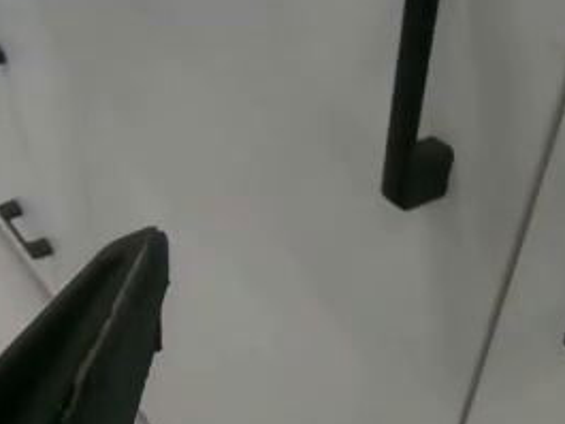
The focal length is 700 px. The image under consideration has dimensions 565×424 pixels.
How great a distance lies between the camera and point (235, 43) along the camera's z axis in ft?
1.085

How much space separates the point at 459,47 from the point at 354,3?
51 millimetres

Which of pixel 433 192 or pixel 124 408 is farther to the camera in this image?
pixel 433 192

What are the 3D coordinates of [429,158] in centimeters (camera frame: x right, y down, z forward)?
(4.9, -1.8, 22.9)

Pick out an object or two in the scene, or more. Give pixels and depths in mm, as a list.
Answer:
- door handles (423, 33): 198 mm

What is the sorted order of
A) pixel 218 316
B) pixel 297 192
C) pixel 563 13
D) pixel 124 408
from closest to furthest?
pixel 124 408 → pixel 563 13 → pixel 297 192 → pixel 218 316

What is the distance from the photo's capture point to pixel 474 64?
215mm

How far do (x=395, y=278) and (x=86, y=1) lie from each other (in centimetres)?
28.7

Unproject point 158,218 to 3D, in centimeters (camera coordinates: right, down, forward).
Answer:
(-8.1, 0.5, 48.9)

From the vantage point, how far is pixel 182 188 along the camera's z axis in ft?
1.443

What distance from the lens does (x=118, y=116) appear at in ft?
1.592

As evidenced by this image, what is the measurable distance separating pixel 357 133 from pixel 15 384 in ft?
0.669

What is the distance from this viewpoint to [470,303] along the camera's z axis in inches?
9.89

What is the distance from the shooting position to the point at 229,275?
16.74 inches

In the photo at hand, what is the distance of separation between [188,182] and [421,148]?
0.222m

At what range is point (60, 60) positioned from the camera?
0.544 m

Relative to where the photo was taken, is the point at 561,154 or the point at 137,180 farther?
the point at 137,180

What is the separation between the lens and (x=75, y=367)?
9.1 cm
